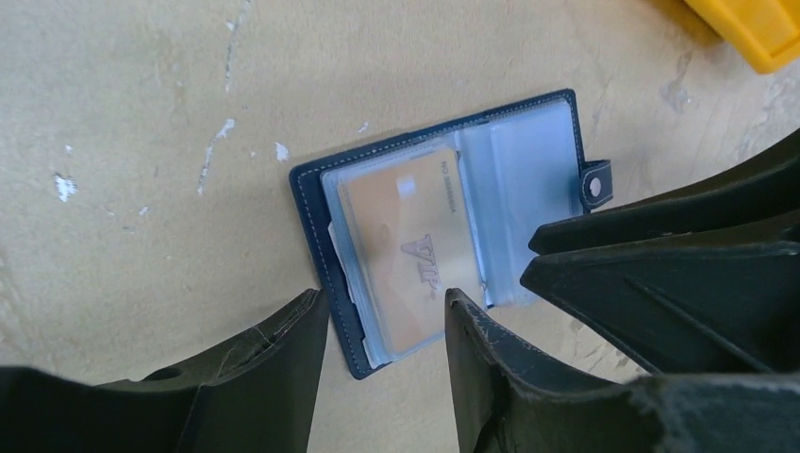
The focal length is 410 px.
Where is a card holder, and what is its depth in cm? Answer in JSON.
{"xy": [495, 175], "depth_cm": 20.5}
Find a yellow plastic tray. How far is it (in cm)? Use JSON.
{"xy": [757, 24], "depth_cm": 24.3}
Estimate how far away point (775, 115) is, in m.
0.350
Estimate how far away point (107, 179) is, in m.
0.136
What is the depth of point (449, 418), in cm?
23.0
